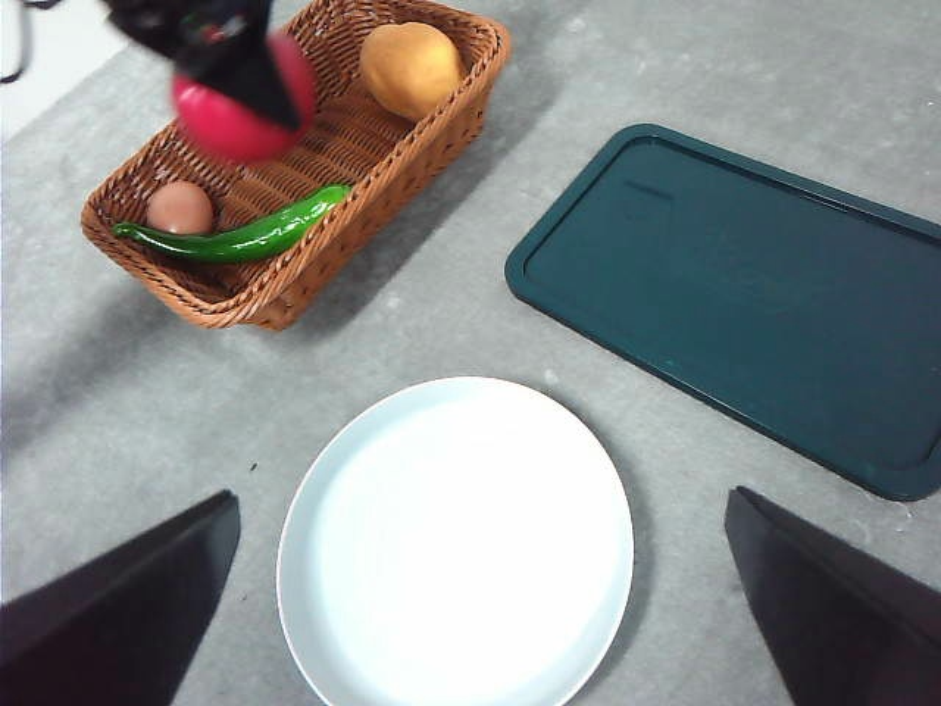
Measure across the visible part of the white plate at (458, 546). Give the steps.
Physical size ≈ 18.4 cm
Edge pixels: (280, 541), (632, 541)
Size in pixels = 632 − 280 = 352 px
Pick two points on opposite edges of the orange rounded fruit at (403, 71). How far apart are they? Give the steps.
Physical size ≈ 6.6 cm
Edge pixels: (376, 99), (442, 33)
Size in pixels = √((442 − 376)² + (99 − 33)²) = 93 px
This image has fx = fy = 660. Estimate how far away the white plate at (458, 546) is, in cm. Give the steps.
Distance from the camera = focal length × physical size ÷ size in pixels = 660 × 18.4 ÷ 352 = 34.5 cm
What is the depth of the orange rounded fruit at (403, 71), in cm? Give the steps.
Distance from the camera = focal length × physical size ÷ size in pixels = 660 × 6.6 ÷ 93 = 46.8 cm
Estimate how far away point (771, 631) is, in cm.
10.7
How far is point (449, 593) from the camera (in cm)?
33.7
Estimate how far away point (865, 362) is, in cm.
35.1
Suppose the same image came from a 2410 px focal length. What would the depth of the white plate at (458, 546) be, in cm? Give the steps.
Distance from the camera = focal length × physical size ÷ size in pixels = 2410 × 18.4 ÷ 352 = 126.0 cm
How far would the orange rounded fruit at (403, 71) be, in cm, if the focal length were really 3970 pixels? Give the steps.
Distance from the camera = focal length × physical size ÷ size in pixels = 3970 × 6.6 ÷ 93 = 281.7 cm
